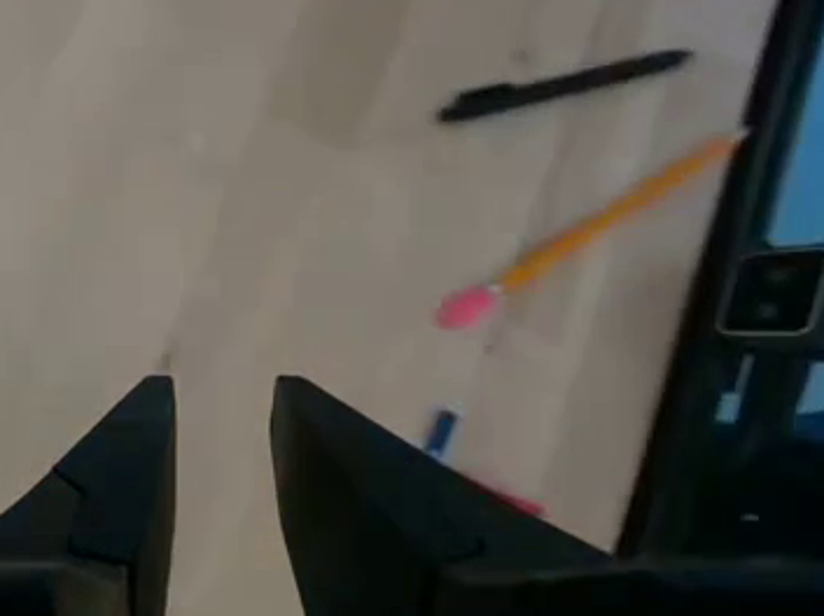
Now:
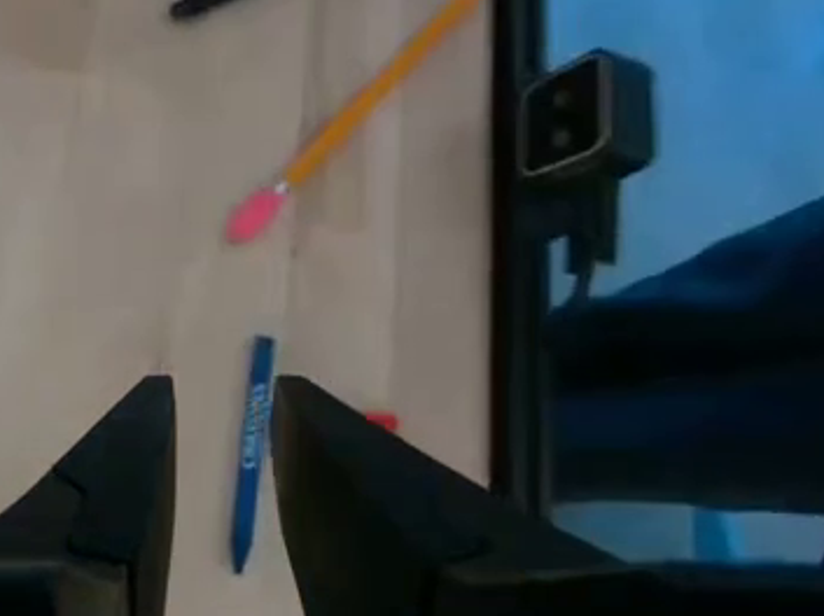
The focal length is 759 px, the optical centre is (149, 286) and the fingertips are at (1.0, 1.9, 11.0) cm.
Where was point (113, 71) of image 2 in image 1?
[375, 159]
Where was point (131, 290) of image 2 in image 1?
[347, 348]
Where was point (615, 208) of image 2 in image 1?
[801, 388]
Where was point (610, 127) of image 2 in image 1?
[818, 317]
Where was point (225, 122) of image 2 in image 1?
[459, 221]
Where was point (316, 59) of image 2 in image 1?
[551, 181]
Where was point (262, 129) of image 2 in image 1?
[487, 233]
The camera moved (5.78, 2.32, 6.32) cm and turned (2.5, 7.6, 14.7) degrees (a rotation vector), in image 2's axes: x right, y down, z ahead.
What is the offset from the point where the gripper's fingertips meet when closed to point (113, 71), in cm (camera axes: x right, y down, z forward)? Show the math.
In image 1: (375, 159)
Lens distortion: small
Corrected for the turn = (375, 159) rotated by (-2.5, -7.6, -14.7) degrees = (235, 157)
Disparity in x = 235 - 113 = 122 px
Pixels from centre = 235 - 149 = 86 px
Depth = (focal length · move right - pixels from centre · move ahead) / disparity = (759 · 5.78 - 86 · 6.32) / 122 = (4387.02 - 543.52) / 122 = 3843.5 / 122 = 31.5 cm
Right of the camera = (x - centre x) · depth / focal length = (113 - 149) · 31.5 / 759 = -1.5 cm
Down from the camera = (y - centre y) · depth / focal length = (71 - 286) · 31.5 / 759 = -8.9 cm
From the fingertips = (right, down, depth) - fingertips = (-1.5, -8.9, 31.5) - (1.0, 1.9, 11.0) = (-2.5, -10.8, 20.5) cm
If I closed now, would that point be between the fingertips? no
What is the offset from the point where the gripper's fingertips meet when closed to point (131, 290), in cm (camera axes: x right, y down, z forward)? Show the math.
In image 1: (347, 348)
Lens distortion: small
Corrected for the turn = (347, 348) rotated by (-2.5, -7.6, -14.7) degrees = (257, 341)
Disparity in x = 257 - 131 = 126 px
Pixels from centre = 257 - 149 = 108 px
Depth = (focal length · move right - pixels from centre · move ahead) / disparity = (759 · 5.78 - 108 · 6.32) / 126 = (4387.02 - 682.56) / 126 = 3704.46 / 126 = 29.4 cm
Right of the camera = (x - centre x) · depth / focal length = (131 - 149) · 29.4 / 759 = -0.7 cm
Down from the camera = (y - centre y) · depth / focal length = (290 - 286) · 29.4 / 759 = 0.2 cm
From the fingertips = (right, down, depth) - fingertips = (-0.7, 0.2, 29.4) - (1.0, 1.9, 11.0) = (-1.7, -1.7, 18.4) cm
If I closed now, would that point be between the fingertips? no
